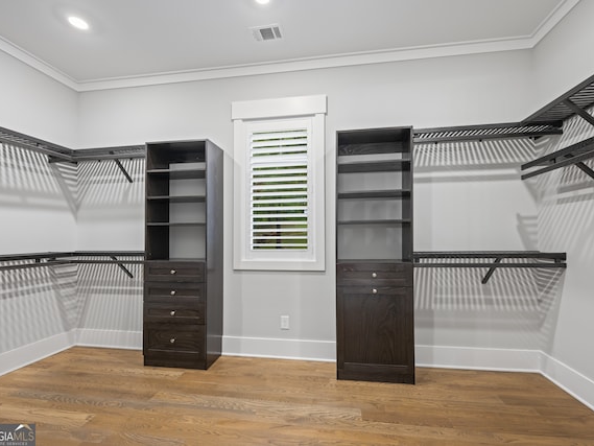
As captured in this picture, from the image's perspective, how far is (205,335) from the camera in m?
2.70

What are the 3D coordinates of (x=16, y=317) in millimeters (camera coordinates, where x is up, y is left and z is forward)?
(-813, 2426, 2789)

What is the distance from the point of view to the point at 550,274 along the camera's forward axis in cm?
245

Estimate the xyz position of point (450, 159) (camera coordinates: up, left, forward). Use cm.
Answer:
(55, -133, 273)

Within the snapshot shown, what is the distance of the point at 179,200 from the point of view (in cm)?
308

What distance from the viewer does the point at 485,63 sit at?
8.82 ft

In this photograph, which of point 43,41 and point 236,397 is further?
point 43,41

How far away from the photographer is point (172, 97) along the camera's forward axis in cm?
325

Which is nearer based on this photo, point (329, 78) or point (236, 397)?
point (236, 397)

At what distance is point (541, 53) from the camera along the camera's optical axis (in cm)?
251

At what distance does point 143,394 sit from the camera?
7.48ft

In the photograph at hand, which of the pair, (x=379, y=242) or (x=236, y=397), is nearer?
(x=236, y=397)

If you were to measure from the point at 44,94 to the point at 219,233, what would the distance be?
2165 millimetres

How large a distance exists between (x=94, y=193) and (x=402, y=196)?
10.3ft

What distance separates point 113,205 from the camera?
335 cm

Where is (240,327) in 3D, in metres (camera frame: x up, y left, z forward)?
(-0.99, 0.53, 3.03)

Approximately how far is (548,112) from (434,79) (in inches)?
37.0

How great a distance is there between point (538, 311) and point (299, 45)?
3.01m

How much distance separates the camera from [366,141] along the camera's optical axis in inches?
108

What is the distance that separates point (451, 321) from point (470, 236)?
0.75 meters

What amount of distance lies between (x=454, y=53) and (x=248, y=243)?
98.0 inches
